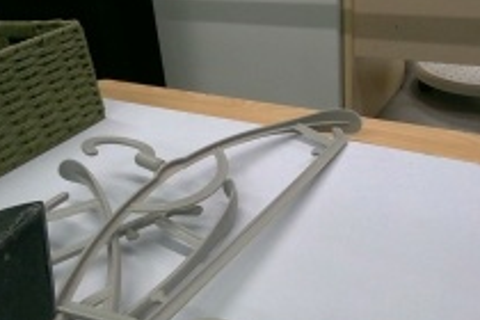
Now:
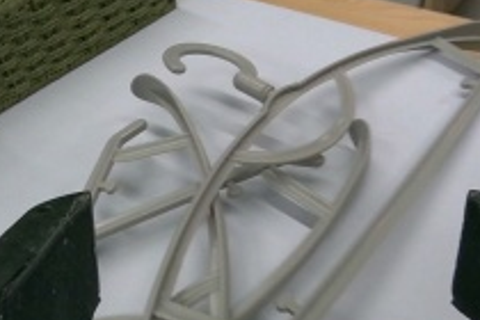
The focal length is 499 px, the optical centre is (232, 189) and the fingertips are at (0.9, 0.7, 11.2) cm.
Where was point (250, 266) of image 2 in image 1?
[141, 286]
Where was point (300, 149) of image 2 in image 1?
[181, 200]
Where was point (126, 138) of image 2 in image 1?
[53, 205]
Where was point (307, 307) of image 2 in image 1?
[172, 298]
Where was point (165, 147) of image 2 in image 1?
[82, 208]
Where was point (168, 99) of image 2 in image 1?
[85, 176]
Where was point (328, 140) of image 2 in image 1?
[203, 193]
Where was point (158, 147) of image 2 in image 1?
[76, 208]
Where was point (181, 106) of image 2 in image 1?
[95, 179]
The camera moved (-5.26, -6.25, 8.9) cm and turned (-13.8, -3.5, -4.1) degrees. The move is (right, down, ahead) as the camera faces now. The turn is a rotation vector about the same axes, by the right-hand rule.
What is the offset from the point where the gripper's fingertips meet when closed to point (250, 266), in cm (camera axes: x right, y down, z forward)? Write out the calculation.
Match in image 1: (141, 286)
Lens distortion: small
With the camera's turn undone = (141, 286) rotated by (13.8, 3.5, 4.1) degrees = (171, 159)
Shift in y = 159 - 266 = -107 px
Pixels from centre = 159 - 189 = -30 px
Depth = (focal length * move down - pixels from centre * move ahead) / shift = (499 * (-6.25) - (-30) * 8.9) / (-107) = (-3118.75 - (-267)) / (-107) = -2851.75 / (-107) = 26.7 cm
Right of the camera = (x - centre x) * depth / focal length = (250 - 232) * 26.7 / 499 = 1.0 cm
Down from the camera = (y - centre y) * depth / focal length = (266 - 189) * 26.7 / 499 = 4.1 cm
Offset = (right, down, depth) - fingertips = (1.0, 4.1, 26.7) - (0.9, 0.7, 11.2) = (0.1, 3.4, 15.5) cm
Would closing now pinch that exact spot? no
